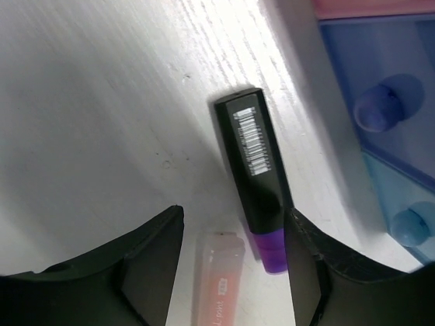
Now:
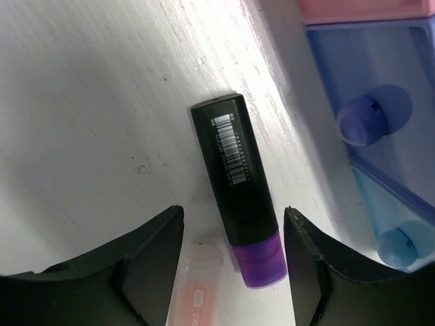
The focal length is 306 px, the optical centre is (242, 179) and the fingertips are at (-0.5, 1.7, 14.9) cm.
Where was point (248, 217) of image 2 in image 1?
[268, 206]
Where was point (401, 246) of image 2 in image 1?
[414, 225]
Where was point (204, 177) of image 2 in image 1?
[227, 169]
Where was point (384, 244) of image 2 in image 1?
[397, 225]
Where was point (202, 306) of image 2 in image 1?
[226, 294]
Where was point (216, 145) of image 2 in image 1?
[238, 138]
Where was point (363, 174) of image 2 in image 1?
[374, 159]
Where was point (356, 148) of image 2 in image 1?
[369, 135]
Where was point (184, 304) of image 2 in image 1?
[209, 292]
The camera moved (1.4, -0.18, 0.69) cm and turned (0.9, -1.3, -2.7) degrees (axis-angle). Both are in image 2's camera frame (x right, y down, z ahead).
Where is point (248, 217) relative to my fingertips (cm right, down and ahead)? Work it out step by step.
Match in image 1: (268, 206)
Lens distortion: small
Corrected for the turn = (268, 206) rotated by (-0.9, 1.3, 2.7) degrees = (274, 212)
Parallax in x = 274 − 248 = 26 px
Pixels from centre = 274 − 242 = 32 px
Depth = (focal length × move right − pixels from centre × move ahead) / parallax = (306 × 1.4 − 32 × 0.69) / 26 = (428.4 − 22.08) / 26 = 406.32 / 26 = 15.6 cm
Right of the camera = (x − centre x) × depth / focal length = (248 − 242) × 15.6 / 306 = 0.3 cm
Down from the camera = (y − centre y) × depth / focal length = (217 − 179) × 15.6 / 306 = 1.9 cm
From the fingertips = (right, down, depth) − fingertips = (0.3, 1.9, 15.6) − (-0.5, 1.7, 14.9) = (0.8, 0.2, 0.7) cm
Is that point where the fingertips would close? yes
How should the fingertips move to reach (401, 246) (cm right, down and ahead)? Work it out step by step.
Match in image 1: (414, 225)
Lens distortion: small
Corrected for the turn = (414, 225) rotated by (-0.9, 1.3, 2.7) degrees = (421, 239)
Parallax in x = 421 − 401 = 20 px
Pixels from centre = 421 − 242 = 179 px
Depth = (focal length × move right − pixels from centre × move ahead) / parallax = (306 × 1.4 − 179 × 0.69) / 20 = (428.4 − 123.51) / 20 = 304.89 / 20 = 15.2 cm
Right of the camera = (x − centre x) × depth / focal length = (401 − 242) × 15.2 / 306 = 7.9 cm
Down from the camera = (y − centre y) × depth / focal length = (246 − 179) × 15.2 / 306 = 3.3 cm
From the fingertips = (right, down, depth) − fingertips = (7.9, 3.3, 15.2) − (-0.5, 1.7, 14.9) = (8.4, 1.6, 0.3) cm
Is that point where the fingertips would close? no
